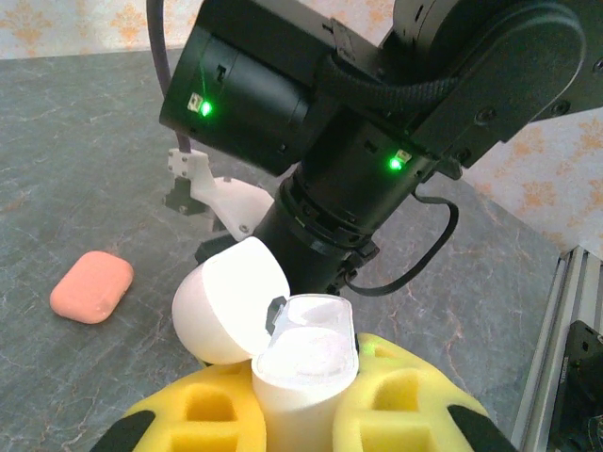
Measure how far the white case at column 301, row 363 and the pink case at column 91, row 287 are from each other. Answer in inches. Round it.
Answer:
They're about 10 in apart.
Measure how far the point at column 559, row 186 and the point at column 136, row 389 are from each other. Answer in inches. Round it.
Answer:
They're about 27 in apart.
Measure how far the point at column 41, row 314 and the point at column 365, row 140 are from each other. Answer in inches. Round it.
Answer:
They're about 11 in apart.
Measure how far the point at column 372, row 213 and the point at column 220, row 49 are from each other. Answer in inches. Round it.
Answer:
They're about 4 in apart.
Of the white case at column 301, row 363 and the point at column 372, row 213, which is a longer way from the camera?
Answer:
The point at column 372, row 213, by depth.
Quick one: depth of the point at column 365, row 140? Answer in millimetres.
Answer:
Approximately 163 mm.
